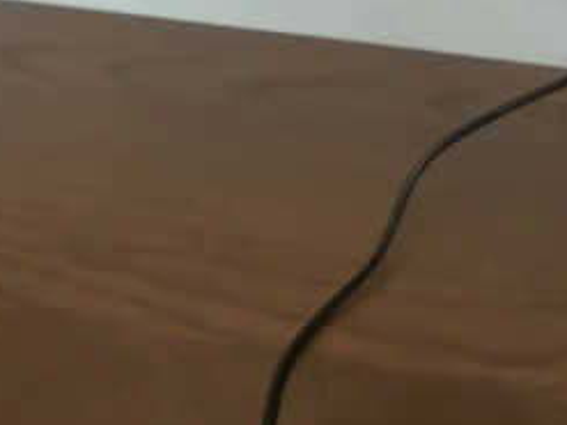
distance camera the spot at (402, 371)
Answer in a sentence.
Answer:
I'd say 32.5 centimeters.
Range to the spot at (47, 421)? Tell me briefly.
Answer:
Estimated at 29.8 centimeters.
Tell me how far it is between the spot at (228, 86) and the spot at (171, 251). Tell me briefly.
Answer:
About 19.0 centimeters, straight-line.
